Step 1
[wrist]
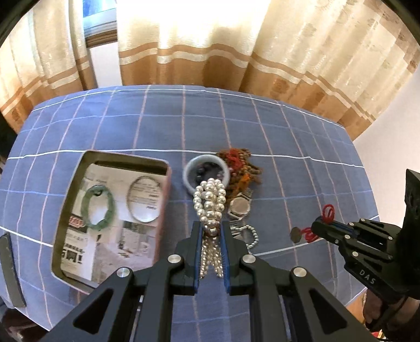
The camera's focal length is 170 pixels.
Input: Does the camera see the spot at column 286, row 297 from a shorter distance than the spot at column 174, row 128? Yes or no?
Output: Yes
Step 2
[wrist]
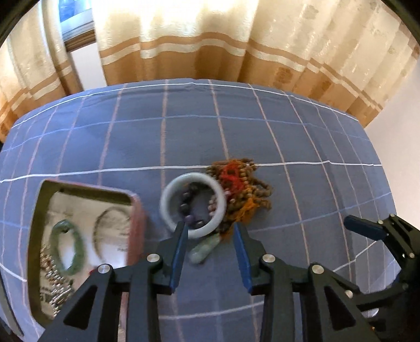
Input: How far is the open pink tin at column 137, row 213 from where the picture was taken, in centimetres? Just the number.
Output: 14.4
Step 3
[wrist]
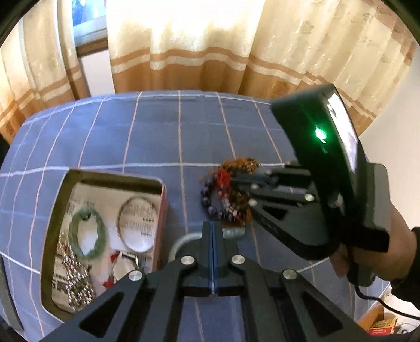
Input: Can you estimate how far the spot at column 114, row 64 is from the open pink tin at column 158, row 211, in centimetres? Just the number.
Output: 62.9
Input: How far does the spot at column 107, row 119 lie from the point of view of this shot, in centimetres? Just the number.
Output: 27.8
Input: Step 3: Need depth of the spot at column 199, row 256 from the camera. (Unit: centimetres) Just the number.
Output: 7.9
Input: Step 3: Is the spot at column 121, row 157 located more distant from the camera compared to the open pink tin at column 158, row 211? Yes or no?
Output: Yes
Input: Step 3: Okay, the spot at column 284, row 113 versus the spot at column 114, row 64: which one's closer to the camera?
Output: spot at column 284, row 113
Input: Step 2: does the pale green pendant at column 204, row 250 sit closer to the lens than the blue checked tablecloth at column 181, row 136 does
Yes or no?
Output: Yes
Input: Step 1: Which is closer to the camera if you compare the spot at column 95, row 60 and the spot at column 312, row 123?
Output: spot at column 312, row 123
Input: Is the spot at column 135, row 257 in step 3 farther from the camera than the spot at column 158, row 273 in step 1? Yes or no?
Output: Yes
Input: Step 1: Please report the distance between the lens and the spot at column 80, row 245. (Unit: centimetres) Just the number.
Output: 17.6
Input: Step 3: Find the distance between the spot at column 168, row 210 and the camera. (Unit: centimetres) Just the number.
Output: 21.1
